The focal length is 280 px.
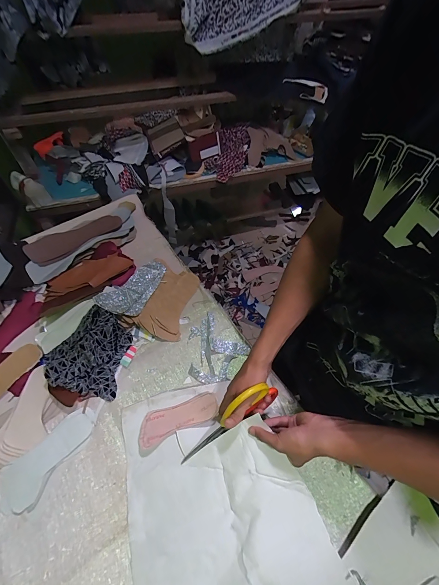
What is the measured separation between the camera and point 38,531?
1.540ft

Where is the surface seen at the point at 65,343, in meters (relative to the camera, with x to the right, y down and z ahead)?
(-0.337, 0.112, 0.614)

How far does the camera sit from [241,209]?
5.517ft

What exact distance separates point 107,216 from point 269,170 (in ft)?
2.461

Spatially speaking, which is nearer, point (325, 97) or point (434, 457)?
point (434, 457)

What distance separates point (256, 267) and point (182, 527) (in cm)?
139.0

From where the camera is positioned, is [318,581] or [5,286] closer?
[318,581]

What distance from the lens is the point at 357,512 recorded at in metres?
0.486

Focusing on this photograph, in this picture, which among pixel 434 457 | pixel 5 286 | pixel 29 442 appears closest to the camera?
pixel 434 457

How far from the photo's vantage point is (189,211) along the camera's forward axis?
1.611 metres

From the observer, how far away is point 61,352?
58.3 centimetres

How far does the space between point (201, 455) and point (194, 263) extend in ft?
4.328

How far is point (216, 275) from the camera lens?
1.667 m

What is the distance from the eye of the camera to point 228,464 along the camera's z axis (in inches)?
19.45

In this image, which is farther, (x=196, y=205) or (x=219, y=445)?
(x=196, y=205)

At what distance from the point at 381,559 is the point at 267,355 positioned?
358 millimetres

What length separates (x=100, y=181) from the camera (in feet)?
3.607

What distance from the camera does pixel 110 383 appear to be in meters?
0.599

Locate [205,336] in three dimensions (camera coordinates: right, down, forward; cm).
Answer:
(-3.4, 10.5, 66.4)

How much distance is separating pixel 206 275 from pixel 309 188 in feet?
2.438

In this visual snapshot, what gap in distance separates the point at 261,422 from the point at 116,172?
3.396 ft

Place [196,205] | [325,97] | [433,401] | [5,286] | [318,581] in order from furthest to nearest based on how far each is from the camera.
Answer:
[196,205] > [325,97] > [5,286] > [318,581] > [433,401]

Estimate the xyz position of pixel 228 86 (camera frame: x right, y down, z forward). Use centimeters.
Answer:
(4.0, -86.1, 116.9)
